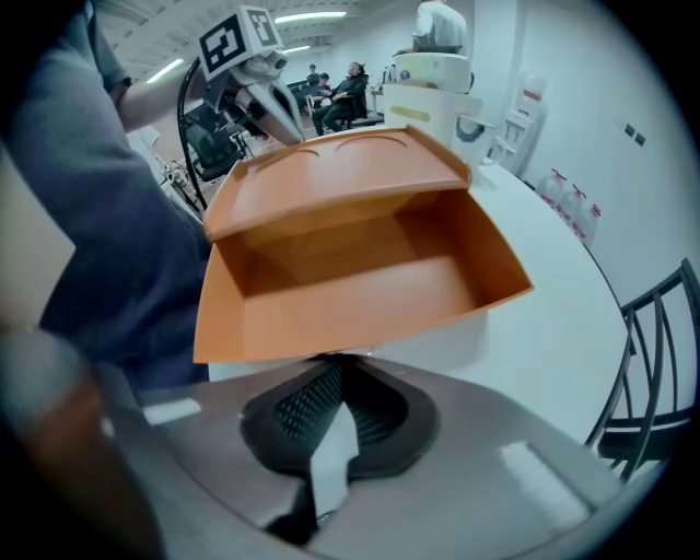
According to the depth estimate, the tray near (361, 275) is 15.4 cm from the camera.
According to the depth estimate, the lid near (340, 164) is 14.4 cm from the camera.
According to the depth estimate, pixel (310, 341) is 14.0 cm from the camera.
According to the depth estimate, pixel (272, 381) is 6.5 cm from the camera.
